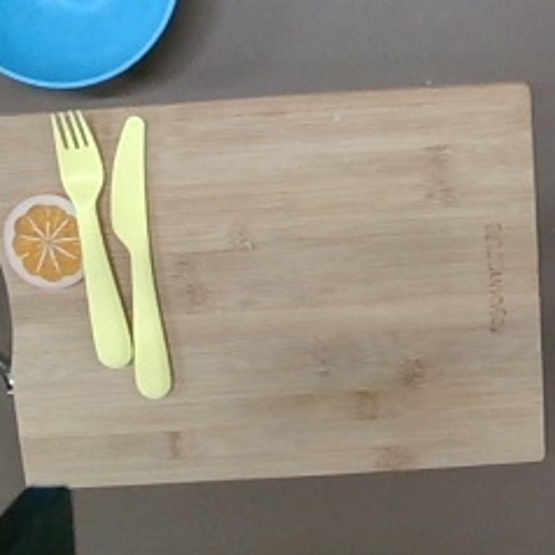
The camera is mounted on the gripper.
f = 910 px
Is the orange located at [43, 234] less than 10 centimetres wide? Yes.
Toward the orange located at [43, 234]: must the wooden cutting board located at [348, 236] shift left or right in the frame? Left.
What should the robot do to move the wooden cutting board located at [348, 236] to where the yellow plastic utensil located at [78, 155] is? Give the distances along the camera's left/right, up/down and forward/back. Left: 16.0 centimetres, then up: 4.9 centimetres, then back: 1.0 centimetres.
